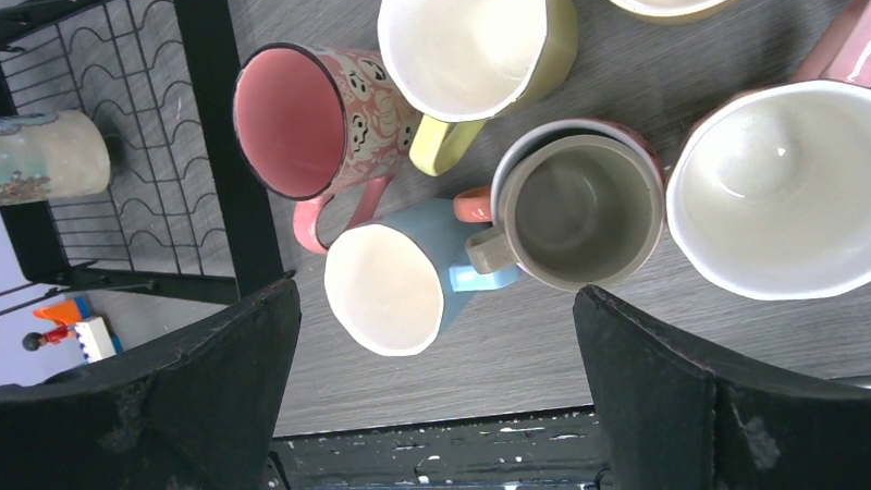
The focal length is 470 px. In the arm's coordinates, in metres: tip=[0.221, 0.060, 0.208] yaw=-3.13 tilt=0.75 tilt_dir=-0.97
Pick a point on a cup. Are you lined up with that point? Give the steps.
Cup: at (478, 24)
Where the gripper would land if lowered straight down: (503, 242)
Gap right in the image ≈ -0.049 m
Gap up in the image ≈ 0.101 m
Image right, in the arm's axes = (cos(yaw), sin(yaw)) = (cos(-3.13), sin(-3.13)) = (-1.000, -0.012)
Image up, in the arm's axes = (-sin(yaw), cos(yaw)) = (0.012, -1.000)
Move = gap right × image right + gap up × image up = -0.049 × (-1.000, -0.012) + 0.101 × (0.012, -1.000) = (0.050, -0.100) m
New position = tip + move = (0.221, 0.060) + (0.050, -0.100) = (0.271, -0.040) m
Length of the move = √(0.050² + (-0.100)²) = 0.112 m
Lined up (within 0.02 m)? 0.112 ≥ 0.02, so no
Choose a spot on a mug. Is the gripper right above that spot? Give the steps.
Mug: at (323, 117)
Where the gripper would land if lowered straight down: (503, 242)
Gap right in the image ≈ -0.138 m
Gap up in the image ≈ 0.050 m
Image right, in the arm's axes = (cos(yaw), sin(yaw)) = (cos(-3.13), sin(-3.13)) = (-1.000, -0.012)
Image up, in the arm's axes = (-sin(yaw), cos(yaw)) = (0.012, -1.000)
Move = gap right × image right + gap up × image up = -0.138 × (-1.000, -0.012) + 0.050 × (0.012, -1.000) = (0.139, -0.048) m
New position = tip + move = (0.221, 0.060) + (0.139, -0.048) = (0.360, 0.012) m
Length of the move = √(0.139² + (-0.048)²) = 0.147 m
Lined up (within 0.02 m)? 0.147 ≥ 0.02, so no
